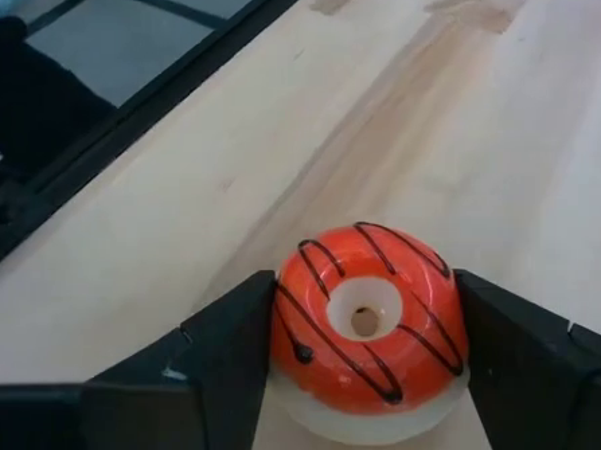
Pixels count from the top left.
Is pixel (254, 23) farther from the camera than the red donut at (366, 320), or is it the other way around? pixel (254, 23)
Is pixel (121, 169) farther from the camera than pixel (159, 324), or is it the other way around? pixel (121, 169)
Is pixel (502, 277) farther from the camera than pixel (152, 172), or is it the other way around? pixel (152, 172)
Distance of pixel (589, 206) from the lens? 14 centimetres
Estimate the camera's range to pixel (116, 229). 15 centimetres
How far is pixel (121, 169) located from the red donut at (366, 320)? 11 centimetres
